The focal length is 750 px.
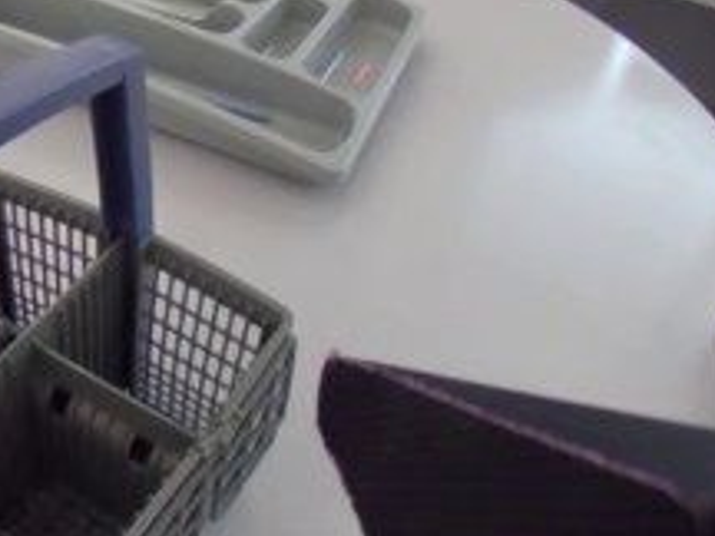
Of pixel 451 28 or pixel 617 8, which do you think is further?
pixel 617 8

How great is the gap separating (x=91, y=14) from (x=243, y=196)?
0.211 meters

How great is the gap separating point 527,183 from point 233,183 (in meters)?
0.230

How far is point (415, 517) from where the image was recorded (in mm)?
89

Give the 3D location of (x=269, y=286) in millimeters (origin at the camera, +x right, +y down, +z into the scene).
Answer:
(-51, 11, 439)

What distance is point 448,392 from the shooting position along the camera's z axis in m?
0.087

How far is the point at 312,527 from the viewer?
34.0cm

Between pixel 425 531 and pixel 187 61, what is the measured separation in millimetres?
517

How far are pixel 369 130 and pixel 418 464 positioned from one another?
0.498m

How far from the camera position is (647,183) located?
611 millimetres

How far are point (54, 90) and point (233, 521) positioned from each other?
226mm

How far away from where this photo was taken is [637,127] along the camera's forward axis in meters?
0.675

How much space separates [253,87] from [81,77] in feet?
1.208

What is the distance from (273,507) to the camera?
0.342 meters

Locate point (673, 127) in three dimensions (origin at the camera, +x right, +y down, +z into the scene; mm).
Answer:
(324, -126, 695)

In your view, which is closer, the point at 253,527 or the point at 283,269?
the point at 253,527

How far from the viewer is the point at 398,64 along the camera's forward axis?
595 millimetres

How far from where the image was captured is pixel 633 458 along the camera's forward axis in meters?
0.064

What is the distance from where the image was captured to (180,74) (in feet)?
1.827

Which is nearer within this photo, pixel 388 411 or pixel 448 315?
pixel 388 411

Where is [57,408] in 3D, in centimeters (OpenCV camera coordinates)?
(-10.7, 5.4, 25.7)

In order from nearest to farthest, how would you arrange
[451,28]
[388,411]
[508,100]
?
1. [388,411]
2. [508,100]
3. [451,28]

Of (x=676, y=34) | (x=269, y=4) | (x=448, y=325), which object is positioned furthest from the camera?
(x=676, y=34)
